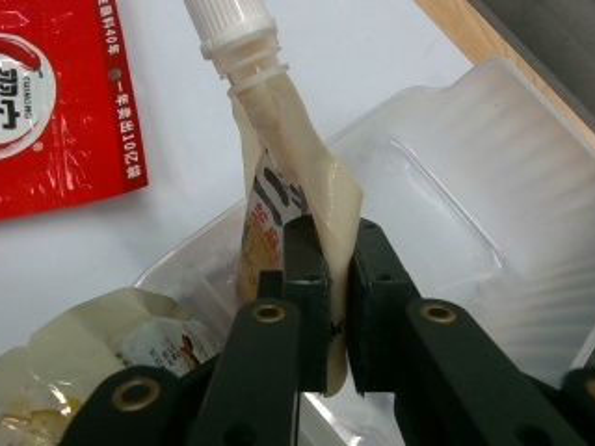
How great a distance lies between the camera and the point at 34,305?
193mm

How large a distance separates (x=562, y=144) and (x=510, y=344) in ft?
0.380

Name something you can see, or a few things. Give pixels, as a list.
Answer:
- beige snack packet [47, 381]
- clear plastic tub [514, 231]
- spouted pouch [294, 199]

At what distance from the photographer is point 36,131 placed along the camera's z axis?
215 mm

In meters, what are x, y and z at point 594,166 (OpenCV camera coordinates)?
(0.160, -0.031, 0.219)

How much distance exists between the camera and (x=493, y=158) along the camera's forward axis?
0.824ft

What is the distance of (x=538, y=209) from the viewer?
251 millimetres

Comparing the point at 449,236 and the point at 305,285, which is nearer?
the point at 305,285

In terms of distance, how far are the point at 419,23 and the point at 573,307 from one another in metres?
0.255

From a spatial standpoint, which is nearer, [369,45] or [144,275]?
[144,275]

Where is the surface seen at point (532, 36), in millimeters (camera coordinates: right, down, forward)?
(806, -641, 1383)

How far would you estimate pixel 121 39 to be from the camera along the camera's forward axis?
23.9cm

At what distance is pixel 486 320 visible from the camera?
25.7 cm

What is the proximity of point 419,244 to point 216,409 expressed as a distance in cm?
23.5

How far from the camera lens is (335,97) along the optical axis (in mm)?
289

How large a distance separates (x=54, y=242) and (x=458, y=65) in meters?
0.323

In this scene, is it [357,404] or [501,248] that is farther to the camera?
[501,248]

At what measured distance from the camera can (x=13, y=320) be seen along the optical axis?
18.8 centimetres
